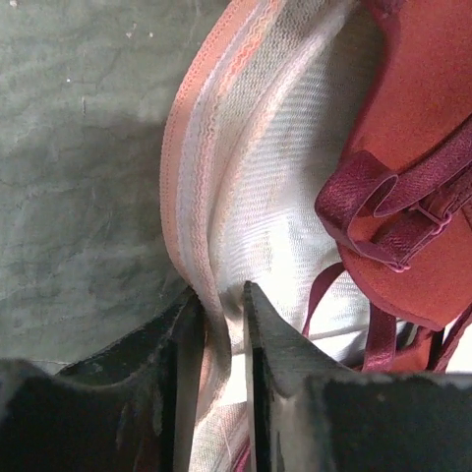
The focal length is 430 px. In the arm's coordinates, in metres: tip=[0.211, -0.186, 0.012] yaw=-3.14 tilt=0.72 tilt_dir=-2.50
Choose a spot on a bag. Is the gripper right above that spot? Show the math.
Bag: at (281, 76)
Going straight down, the gripper lands at: (221, 288)
Error right in the image ≈ 0.014 m
Error up in the image ≈ 0.070 m
Image right, in the arm's axes = (cos(yaw), sin(yaw)) = (cos(-3.14), sin(-3.14)) = (-1.000, -0.002)
Image up, in the arm's axes = (-sin(yaw), cos(yaw)) = (0.002, -1.000)
Move = error right · image right + error up · image up = 0.014 · (-1.000, -0.002) + 0.070 · (0.002, -1.000) = (-0.014, -0.070) m
New position = tip + move = (0.211, -0.186) + (-0.014, -0.070) = (0.197, -0.256) m
Distance to move = √((-0.014)² + (-0.070)²) = 0.071 m
Lined up (within 0.02 m)? 0.071 ≥ 0.02, so no
